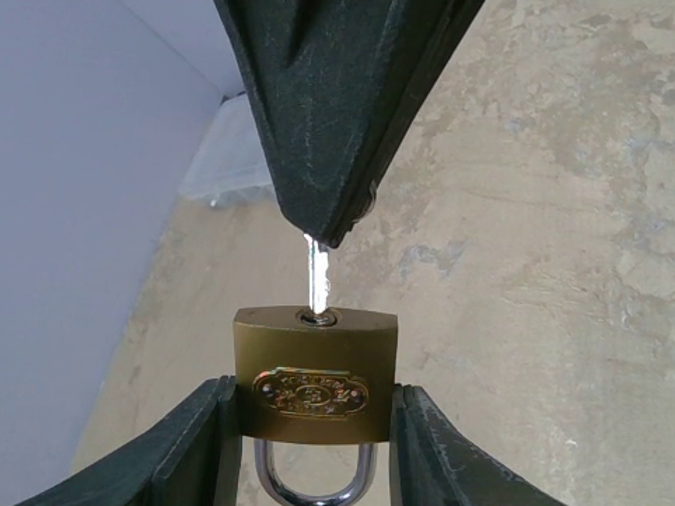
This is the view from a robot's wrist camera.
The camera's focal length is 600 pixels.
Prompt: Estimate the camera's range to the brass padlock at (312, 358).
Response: approx. 0.131 m

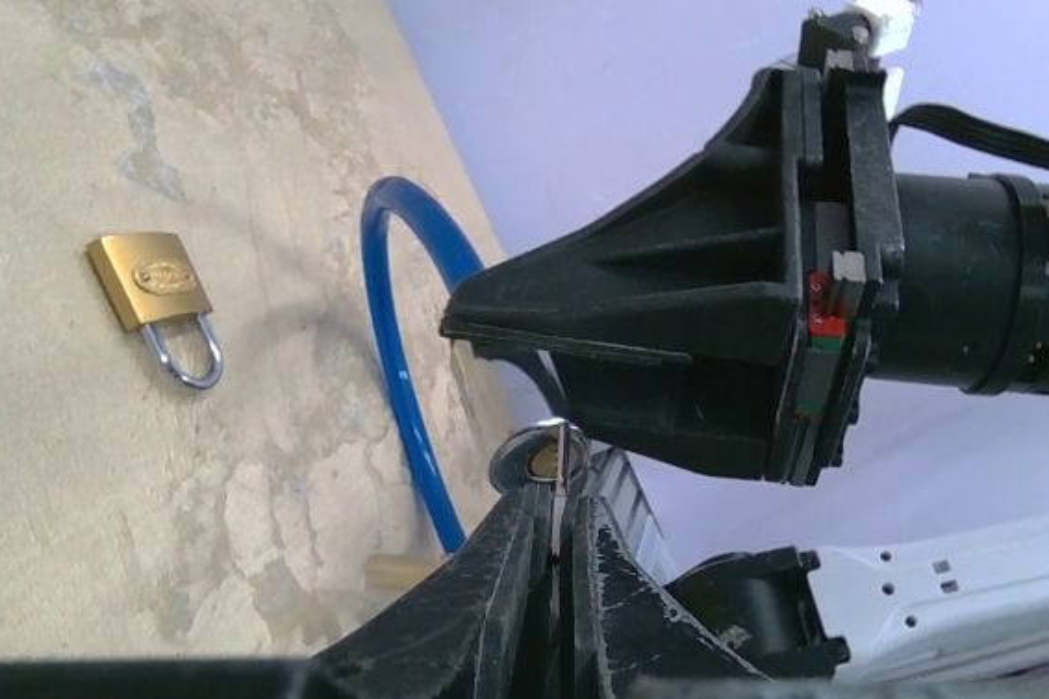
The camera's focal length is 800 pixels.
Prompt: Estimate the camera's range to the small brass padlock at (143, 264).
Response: approx. 0.271 m

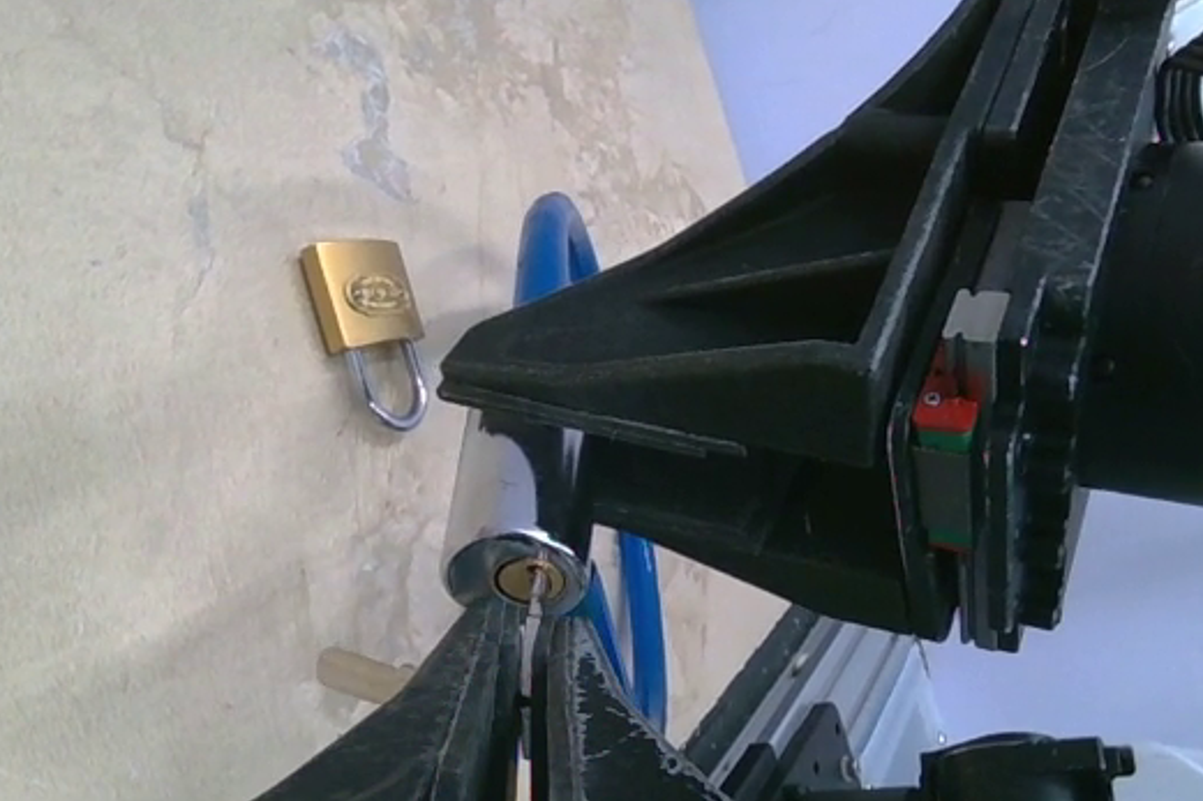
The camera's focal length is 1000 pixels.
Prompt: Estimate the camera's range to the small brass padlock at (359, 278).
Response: approx. 0.290 m

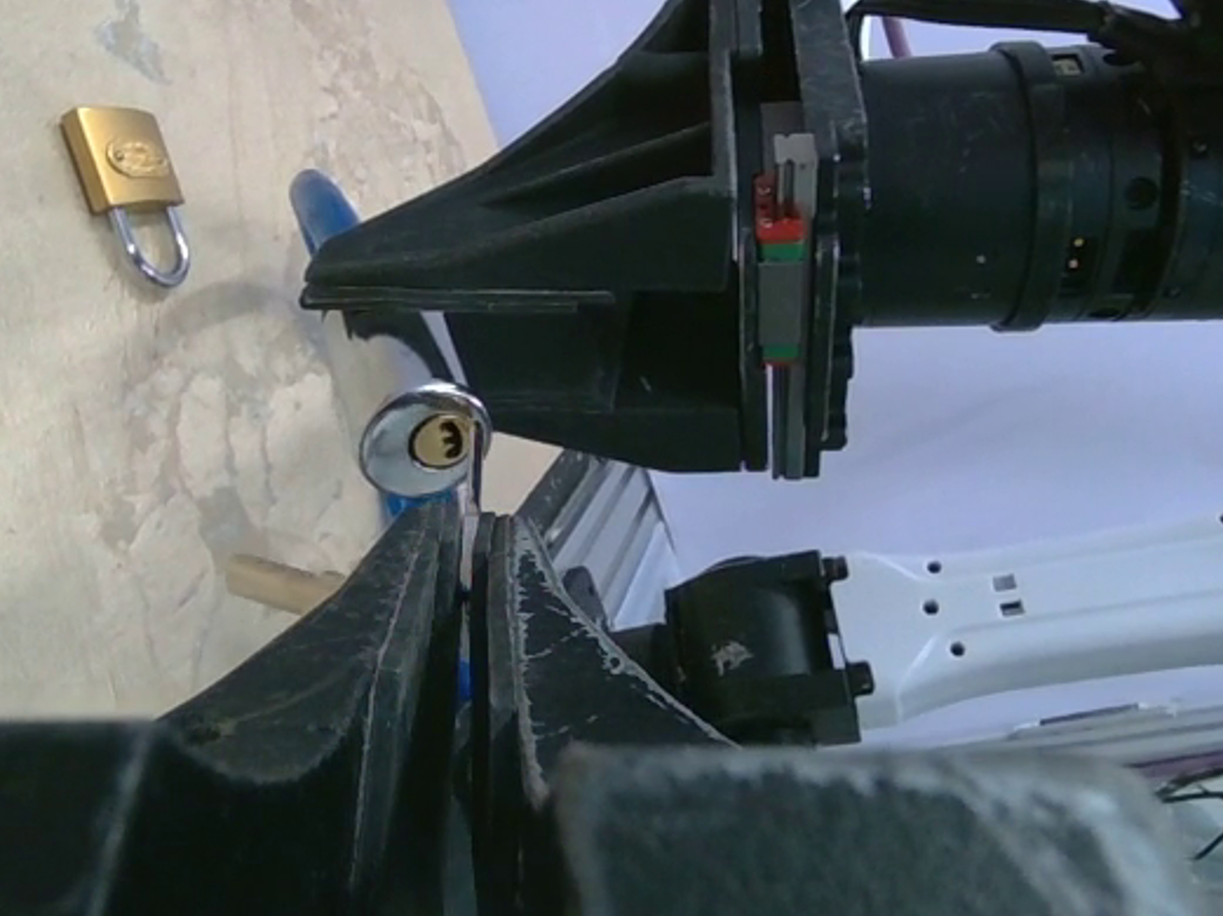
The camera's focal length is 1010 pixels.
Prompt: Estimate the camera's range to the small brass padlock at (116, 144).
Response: approx. 0.311 m

